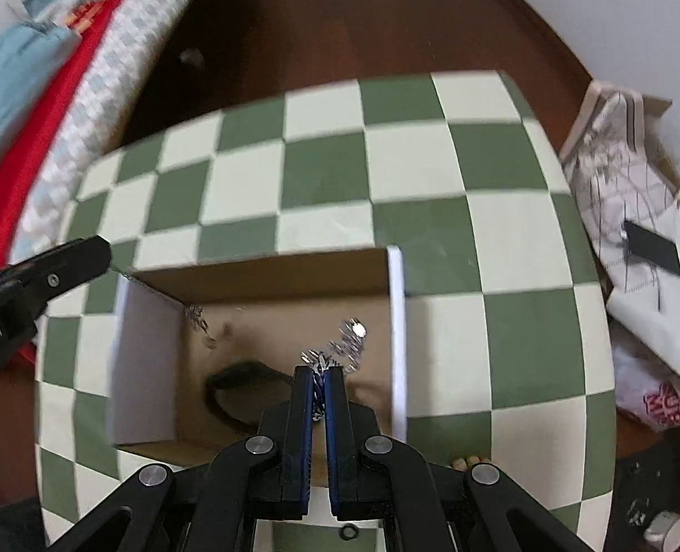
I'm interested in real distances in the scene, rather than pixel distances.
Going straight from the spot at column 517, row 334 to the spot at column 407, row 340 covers 7.8 centimeters.
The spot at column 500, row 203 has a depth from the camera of 24.4 centimeters.
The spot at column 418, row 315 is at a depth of 22.9 centimeters.
